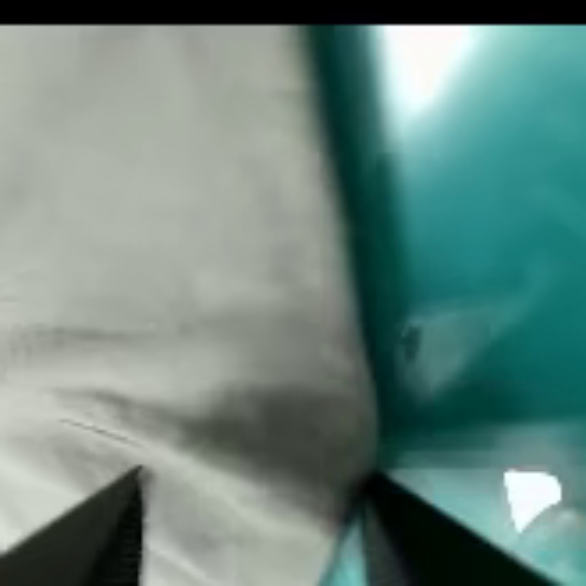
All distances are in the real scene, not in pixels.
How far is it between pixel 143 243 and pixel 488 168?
0.222 ft

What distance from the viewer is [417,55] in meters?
0.119

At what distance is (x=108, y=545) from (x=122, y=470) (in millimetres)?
55

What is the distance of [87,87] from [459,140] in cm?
6.7

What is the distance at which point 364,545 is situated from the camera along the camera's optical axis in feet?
0.520

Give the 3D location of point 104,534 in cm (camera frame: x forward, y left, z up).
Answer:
(12.7, 3.0, -3.9)

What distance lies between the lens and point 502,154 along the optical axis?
0.121 metres

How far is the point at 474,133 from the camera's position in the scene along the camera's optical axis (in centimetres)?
12.1

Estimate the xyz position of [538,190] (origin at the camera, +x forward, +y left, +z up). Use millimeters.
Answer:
(122, -34, 14)

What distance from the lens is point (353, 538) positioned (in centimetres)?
16.5

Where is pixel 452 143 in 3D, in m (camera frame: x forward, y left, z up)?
(0.123, -0.023, 0.021)

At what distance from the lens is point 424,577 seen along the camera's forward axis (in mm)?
119

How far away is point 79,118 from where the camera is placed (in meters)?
0.151

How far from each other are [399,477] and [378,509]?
0.060ft

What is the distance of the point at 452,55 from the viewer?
118 millimetres

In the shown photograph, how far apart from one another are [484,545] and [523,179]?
54 mm

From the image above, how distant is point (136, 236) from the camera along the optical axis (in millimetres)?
158

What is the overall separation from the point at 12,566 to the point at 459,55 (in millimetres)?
96
